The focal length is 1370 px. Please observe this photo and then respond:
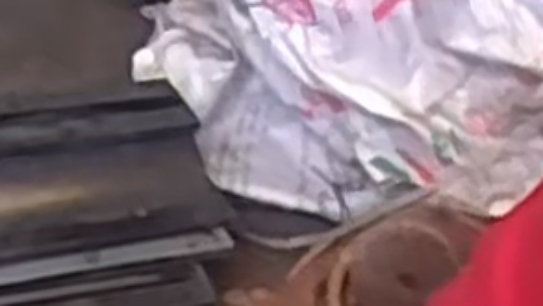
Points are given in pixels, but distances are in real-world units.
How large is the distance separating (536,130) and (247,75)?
343 mm

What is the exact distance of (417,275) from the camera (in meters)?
1.15

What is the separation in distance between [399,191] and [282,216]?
0.17m

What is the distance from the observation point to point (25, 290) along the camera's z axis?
43.24 inches

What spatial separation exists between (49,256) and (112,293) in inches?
2.27

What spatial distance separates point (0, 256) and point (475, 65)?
0.42 meters

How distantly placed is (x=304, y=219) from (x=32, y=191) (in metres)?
0.33

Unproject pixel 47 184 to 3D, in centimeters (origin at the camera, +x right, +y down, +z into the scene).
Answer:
(-17.9, 2.6, 112.6)

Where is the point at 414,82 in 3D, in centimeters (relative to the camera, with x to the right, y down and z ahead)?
(12.9, -6.4, 123.8)

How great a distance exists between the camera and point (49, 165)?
1135 millimetres

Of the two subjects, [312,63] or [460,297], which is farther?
[312,63]

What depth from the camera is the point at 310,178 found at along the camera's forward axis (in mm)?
1393

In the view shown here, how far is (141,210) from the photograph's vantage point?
1.15 meters

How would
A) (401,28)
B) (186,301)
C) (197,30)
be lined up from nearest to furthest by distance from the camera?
1. (186,301)
2. (401,28)
3. (197,30)

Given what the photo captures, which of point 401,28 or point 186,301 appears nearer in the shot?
point 186,301

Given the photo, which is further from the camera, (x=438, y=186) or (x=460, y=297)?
(x=438, y=186)

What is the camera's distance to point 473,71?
1.18m

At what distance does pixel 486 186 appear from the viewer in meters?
1.19

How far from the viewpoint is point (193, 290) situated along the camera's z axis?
1127 mm

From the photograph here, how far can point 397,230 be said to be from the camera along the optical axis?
3.739ft

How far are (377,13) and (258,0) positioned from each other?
0.11 meters

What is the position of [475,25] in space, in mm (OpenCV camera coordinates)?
(172, -109, 1157)

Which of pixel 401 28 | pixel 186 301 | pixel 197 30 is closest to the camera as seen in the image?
pixel 186 301
